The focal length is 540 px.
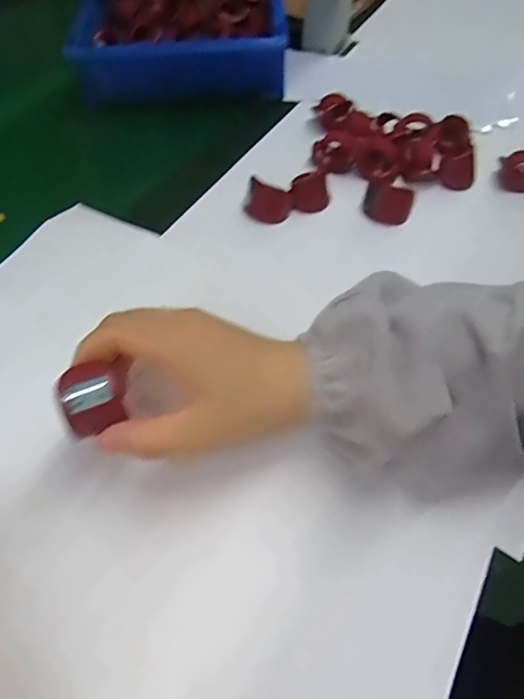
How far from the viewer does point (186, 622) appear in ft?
1.005

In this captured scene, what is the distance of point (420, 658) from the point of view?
0.302 m

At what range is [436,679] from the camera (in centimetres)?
29.7

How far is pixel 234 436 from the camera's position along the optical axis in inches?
11.01

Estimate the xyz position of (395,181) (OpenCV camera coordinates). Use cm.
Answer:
(11.9, -14.9, 47.2)

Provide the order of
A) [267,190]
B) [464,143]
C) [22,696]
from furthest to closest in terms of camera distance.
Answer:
[464,143] > [267,190] > [22,696]

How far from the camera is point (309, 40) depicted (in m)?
0.579

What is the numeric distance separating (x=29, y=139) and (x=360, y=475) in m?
1.279

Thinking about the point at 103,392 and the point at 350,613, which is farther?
the point at 350,613

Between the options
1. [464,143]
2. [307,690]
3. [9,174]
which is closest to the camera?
[307,690]

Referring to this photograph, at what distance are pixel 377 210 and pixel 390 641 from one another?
302 mm

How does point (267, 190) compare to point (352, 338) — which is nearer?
point (352, 338)

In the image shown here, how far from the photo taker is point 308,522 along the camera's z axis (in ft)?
1.078

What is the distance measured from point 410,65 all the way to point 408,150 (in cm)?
106.1

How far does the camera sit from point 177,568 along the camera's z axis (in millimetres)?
317

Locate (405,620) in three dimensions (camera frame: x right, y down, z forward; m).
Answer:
(0.079, 0.149, 0.309)

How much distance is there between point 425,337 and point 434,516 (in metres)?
0.104

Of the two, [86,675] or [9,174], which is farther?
[9,174]

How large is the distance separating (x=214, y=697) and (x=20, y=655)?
10.1 cm

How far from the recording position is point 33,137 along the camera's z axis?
49.78 inches

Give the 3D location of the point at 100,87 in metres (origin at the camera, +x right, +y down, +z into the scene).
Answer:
(-0.160, -0.260, 0.514)

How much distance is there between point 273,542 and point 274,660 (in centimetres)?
5.9

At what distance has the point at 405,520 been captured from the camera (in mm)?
318
